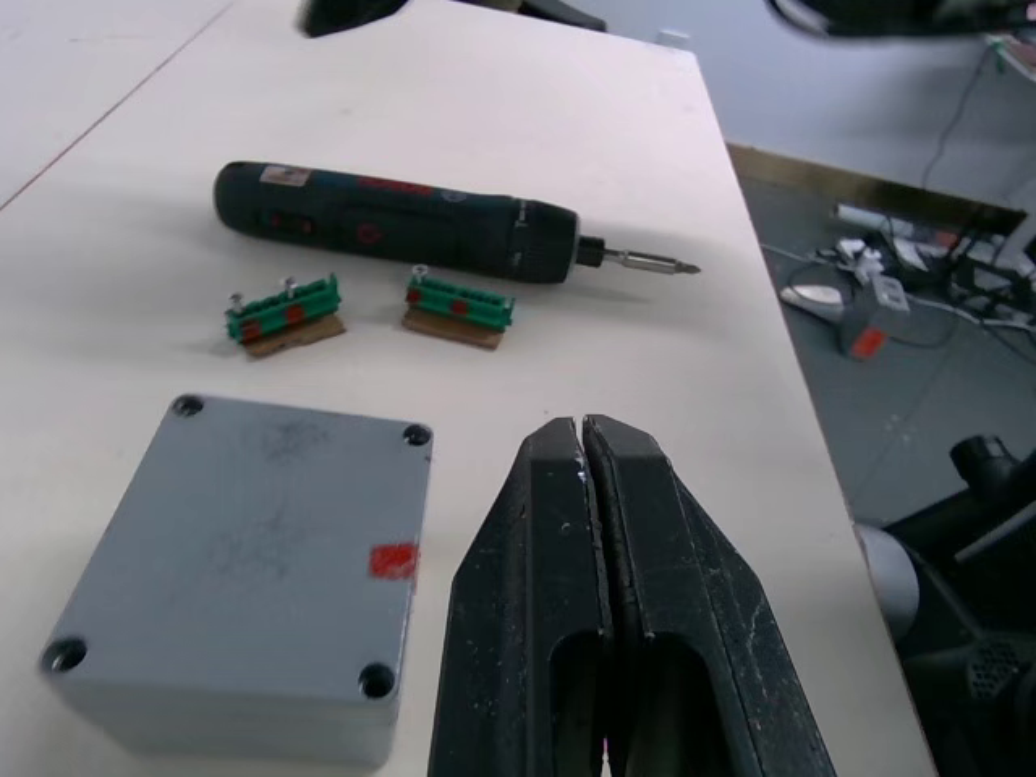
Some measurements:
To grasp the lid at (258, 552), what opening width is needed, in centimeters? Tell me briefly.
The width across the lid at (258, 552) works out to 6.8 centimeters.

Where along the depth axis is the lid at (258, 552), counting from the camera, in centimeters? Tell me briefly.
The depth of the lid at (258, 552) is 14.5 centimeters.

